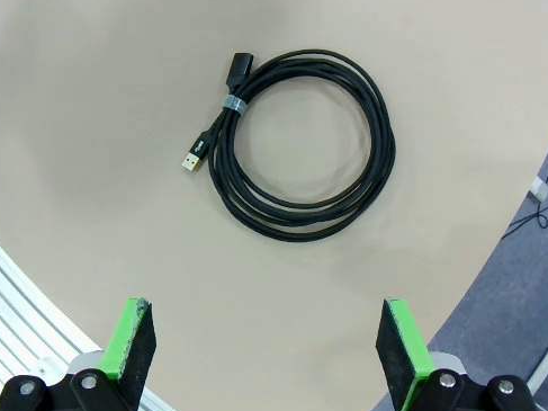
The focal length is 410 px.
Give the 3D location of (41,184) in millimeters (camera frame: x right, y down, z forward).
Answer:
(-219, -20, 340)

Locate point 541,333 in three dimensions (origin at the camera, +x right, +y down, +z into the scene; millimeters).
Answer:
(938, 445, 1153)

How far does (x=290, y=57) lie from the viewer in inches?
13.27

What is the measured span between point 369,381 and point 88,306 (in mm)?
259

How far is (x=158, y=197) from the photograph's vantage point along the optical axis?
338 mm

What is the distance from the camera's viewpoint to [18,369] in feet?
1.554

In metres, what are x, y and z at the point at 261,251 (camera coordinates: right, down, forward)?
(-0.010, 0.038, 0.334)

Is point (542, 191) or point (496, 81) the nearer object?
point (496, 81)

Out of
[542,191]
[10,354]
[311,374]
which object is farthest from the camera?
[542,191]

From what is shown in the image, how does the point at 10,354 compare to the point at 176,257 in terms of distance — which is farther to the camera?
the point at 10,354

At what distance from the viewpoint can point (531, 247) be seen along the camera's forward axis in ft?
3.832

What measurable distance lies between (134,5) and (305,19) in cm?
16.7

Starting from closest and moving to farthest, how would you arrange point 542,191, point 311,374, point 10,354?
point 311,374, point 10,354, point 542,191

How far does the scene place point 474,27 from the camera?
0.340 m

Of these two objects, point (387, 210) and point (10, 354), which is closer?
point (387, 210)

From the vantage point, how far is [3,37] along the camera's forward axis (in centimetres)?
35.0

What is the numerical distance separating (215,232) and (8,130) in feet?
0.787

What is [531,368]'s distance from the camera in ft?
3.769

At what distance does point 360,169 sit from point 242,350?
7.19 inches

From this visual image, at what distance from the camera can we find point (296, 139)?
1.110ft

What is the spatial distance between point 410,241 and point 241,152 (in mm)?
162

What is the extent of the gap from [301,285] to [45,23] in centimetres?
36.7

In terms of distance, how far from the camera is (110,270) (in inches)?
13.18
